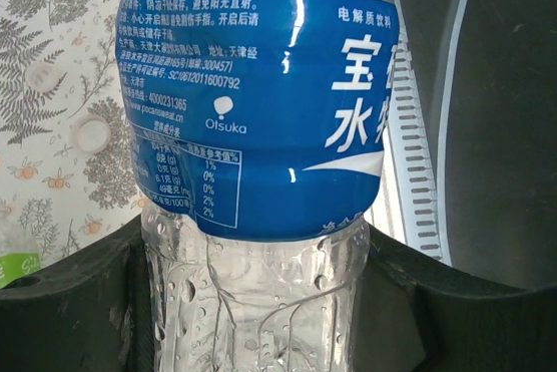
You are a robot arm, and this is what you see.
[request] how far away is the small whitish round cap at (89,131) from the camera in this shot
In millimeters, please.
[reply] About 417 millimeters.
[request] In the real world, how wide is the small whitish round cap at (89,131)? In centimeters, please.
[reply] 4.3 centimeters
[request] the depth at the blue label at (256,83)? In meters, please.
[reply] 0.064 meters from the camera.
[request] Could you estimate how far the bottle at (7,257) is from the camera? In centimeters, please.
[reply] Around 33.6 centimeters.
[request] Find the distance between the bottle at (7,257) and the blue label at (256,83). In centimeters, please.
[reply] About 35.8 centimeters.
